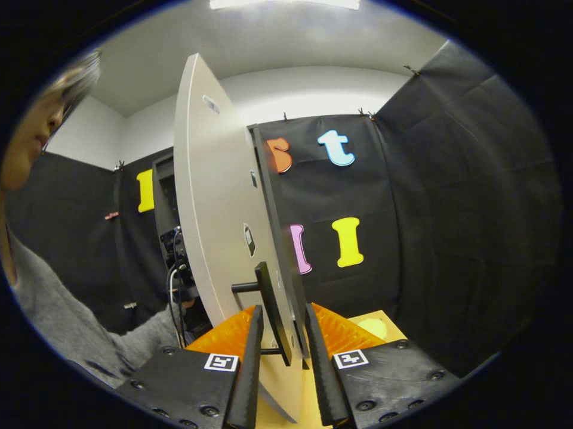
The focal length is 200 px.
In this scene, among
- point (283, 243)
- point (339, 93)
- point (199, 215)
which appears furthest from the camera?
point (339, 93)

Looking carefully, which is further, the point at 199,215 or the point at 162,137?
the point at 162,137

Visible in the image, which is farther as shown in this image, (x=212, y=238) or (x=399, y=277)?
(x=399, y=277)

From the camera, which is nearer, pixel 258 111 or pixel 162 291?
pixel 162 291

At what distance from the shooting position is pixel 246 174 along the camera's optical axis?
0.32 m

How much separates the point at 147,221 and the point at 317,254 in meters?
1.05

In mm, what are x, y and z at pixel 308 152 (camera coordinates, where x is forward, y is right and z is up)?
(1043, 128, 408)

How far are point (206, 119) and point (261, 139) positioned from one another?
33.4 centimetres

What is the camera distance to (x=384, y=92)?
126.3 centimetres

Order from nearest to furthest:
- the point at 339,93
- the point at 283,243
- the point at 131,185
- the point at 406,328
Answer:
the point at 283,243 < the point at 406,328 < the point at 131,185 < the point at 339,93

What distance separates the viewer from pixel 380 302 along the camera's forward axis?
90.5 centimetres

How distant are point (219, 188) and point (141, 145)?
163.5cm

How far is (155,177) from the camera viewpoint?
20.01 inches

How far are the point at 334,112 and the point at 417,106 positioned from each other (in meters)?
0.66

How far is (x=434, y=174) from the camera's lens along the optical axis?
26.20 inches

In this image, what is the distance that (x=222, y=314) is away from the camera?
0.375 ft

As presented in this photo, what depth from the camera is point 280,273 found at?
410 mm

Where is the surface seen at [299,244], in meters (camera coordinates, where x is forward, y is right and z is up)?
(0.963, 0.066, -0.175)

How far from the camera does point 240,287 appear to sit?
5.77 inches

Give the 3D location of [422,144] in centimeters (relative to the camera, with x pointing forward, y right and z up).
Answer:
(70.0, 66.6, 39.2)

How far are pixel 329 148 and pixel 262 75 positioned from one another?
4.110 feet

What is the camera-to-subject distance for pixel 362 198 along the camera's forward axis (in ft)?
3.26

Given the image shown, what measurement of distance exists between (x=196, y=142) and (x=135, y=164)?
1444mm
